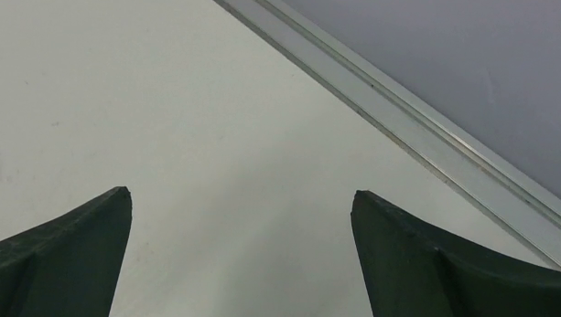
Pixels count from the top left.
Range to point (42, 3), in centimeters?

approximately 38.0 centimeters

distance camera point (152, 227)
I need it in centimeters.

approximately 26.4 centimeters

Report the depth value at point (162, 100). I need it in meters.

approximately 0.315 meters

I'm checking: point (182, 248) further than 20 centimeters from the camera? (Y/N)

Y

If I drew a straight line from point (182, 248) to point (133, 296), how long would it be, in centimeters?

approximately 4.1 centimeters

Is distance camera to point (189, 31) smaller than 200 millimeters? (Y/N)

N

